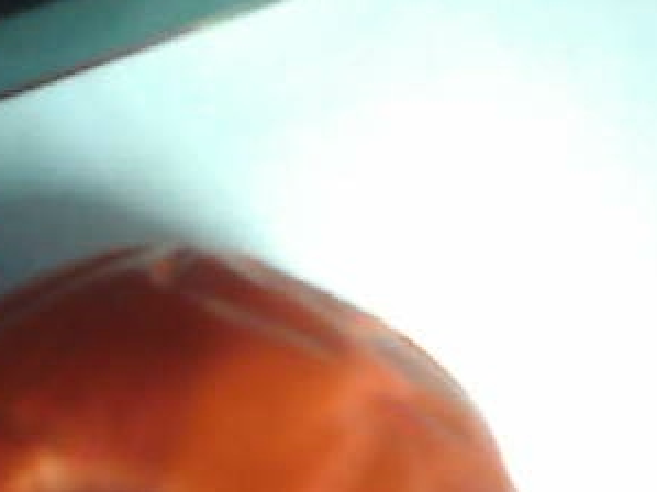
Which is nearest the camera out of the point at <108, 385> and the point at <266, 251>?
the point at <108, 385>
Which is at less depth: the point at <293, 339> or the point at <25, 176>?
the point at <293, 339>
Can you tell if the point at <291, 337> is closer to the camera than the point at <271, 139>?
yes
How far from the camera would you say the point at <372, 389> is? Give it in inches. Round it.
approx. 3 inches
